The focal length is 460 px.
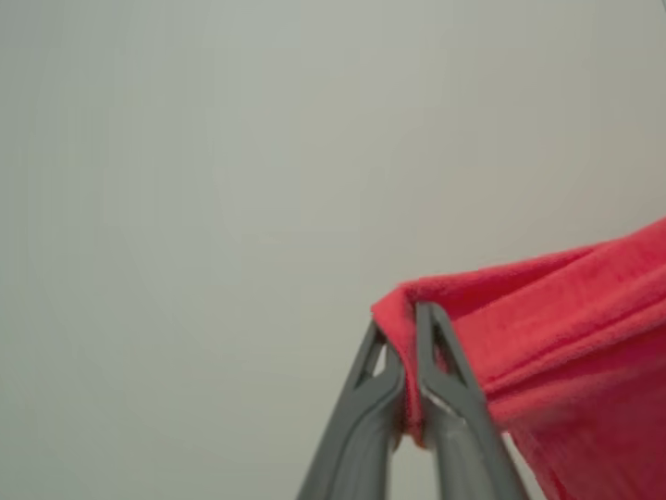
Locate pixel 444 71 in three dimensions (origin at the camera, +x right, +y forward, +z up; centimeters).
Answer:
(9.7, 39.4, 15.9)

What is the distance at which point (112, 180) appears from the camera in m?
0.44

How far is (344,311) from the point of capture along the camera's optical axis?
389 millimetres

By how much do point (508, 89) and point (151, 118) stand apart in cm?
31.7

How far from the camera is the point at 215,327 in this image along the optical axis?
414 mm

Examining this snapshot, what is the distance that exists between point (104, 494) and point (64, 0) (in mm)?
436

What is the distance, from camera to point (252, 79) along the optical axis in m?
0.42

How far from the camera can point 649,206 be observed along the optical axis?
34.9 centimetres

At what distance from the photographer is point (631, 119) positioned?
35.7 centimetres

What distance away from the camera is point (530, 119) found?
374 mm

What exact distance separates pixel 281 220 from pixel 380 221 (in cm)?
8.7

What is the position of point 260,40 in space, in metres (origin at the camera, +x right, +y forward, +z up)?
(-0.064, 0.419, 0.186)

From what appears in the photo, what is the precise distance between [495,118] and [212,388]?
0.34 meters

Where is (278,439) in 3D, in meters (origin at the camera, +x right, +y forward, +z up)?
(-0.046, 0.401, -0.162)

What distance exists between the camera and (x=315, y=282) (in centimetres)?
39.5

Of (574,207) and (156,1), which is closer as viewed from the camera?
(574,207)

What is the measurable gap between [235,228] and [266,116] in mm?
103

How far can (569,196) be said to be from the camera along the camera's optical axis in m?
0.36

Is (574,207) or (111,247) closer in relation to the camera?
(574,207)

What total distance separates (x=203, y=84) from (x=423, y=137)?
0.20 metres

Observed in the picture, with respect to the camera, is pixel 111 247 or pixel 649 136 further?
pixel 111 247
